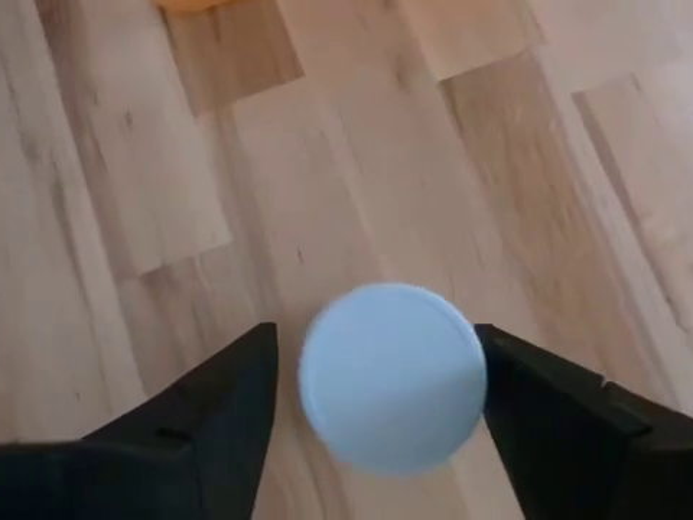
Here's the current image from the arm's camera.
Give the depth of the spot at pixel 596,254 relative to the camera.
a) 33.4 cm b) 3.8 cm c) 7.8 cm d) 16.1 cm
Answer:
d
Which one is closer to the lens, the spot at pixel 120,423 or the spot at pixel 648,49, in this image?
a) the spot at pixel 648,49 b) the spot at pixel 120,423
Answer:
b
Is the spot at pixel 687,384 more distant from the camera than 8.7 cm?
a) No b) Yes
Answer:
b
does the camera sit more than 8 cm from the spot at pixel 354,100
a) Yes b) No
Answer:
a
